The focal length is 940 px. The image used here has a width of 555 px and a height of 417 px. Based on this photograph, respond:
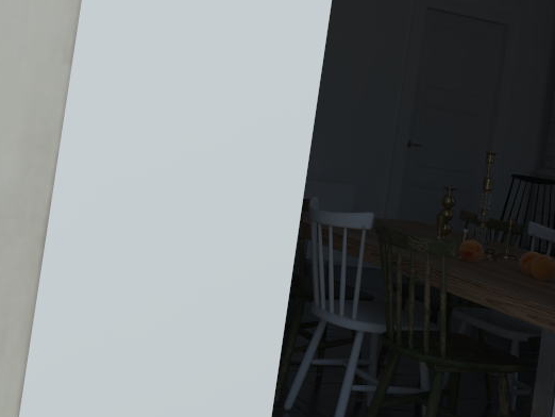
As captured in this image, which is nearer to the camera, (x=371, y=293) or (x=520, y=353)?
(x=520, y=353)

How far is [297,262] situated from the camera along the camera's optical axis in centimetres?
454

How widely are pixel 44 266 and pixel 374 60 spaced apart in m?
7.20

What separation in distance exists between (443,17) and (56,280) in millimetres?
7704

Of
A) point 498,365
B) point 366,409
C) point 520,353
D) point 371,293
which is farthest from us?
point 371,293

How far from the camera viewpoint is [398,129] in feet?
27.0

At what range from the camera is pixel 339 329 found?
551 centimetres

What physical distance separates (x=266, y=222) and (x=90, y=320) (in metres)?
0.24

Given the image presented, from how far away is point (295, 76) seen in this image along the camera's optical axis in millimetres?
1165

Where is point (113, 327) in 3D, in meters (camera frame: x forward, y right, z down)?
(1.11, -0.19, 0.14)

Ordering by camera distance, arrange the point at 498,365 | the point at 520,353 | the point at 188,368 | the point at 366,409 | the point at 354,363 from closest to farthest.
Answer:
the point at 188,368 → the point at 498,365 → the point at 354,363 → the point at 366,409 → the point at 520,353

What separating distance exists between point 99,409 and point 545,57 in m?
8.35

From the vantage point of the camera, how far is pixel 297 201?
1190mm

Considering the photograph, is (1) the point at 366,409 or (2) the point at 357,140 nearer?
(1) the point at 366,409

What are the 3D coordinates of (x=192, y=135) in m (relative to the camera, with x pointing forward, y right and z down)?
(1.12, -0.10, -0.09)

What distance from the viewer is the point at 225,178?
1145mm

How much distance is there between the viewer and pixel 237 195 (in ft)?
3.79

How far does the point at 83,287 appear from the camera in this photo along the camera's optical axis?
3.58 feet

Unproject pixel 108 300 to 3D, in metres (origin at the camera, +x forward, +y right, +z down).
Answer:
(1.10, -0.20, 0.11)

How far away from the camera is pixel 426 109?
8.42 metres

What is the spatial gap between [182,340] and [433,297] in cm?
324

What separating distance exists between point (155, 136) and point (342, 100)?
696cm

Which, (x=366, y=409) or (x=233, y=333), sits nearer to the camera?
(x=233, y=333)
